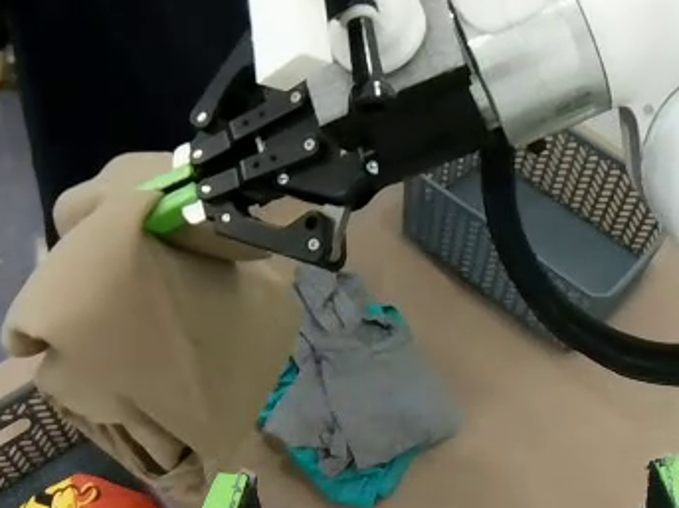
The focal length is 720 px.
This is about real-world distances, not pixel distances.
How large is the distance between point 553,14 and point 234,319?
248mm

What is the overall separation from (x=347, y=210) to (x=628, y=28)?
0.470ft

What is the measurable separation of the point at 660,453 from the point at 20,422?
666 millimetres

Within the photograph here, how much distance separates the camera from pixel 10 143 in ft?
7.43

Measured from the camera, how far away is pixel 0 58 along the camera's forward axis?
8.107 feet

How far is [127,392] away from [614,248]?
0.74 meters

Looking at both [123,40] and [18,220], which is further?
[18,220]

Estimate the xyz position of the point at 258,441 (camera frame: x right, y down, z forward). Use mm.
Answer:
(-87, 195, 730)

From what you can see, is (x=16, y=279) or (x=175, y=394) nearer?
(x=175, y=394)

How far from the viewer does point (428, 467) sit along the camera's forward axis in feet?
2.35

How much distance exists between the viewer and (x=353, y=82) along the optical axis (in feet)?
0.88

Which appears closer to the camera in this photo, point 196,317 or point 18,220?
point 196,317

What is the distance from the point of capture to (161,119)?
0.85 metres

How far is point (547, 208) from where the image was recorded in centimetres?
94.6

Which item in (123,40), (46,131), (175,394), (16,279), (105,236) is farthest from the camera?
(16,279)

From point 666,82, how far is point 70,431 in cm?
63.9

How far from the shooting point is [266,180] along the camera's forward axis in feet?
1.04

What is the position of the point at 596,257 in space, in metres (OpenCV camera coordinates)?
(0.333, 0.008, 0.894)

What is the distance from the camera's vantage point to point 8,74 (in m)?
2.50

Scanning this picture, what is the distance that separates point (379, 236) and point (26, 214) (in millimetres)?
1531

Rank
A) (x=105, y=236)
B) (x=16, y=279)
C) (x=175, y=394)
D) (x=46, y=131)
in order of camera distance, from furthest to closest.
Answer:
(x=16, y=279)
(x=46, y=131)
(x=175, y=394)
(x=105, y=236)

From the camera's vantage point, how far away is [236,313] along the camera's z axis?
41.8cm

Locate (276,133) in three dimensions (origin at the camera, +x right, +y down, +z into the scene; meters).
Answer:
(-0.028, -0.053, 0.313)
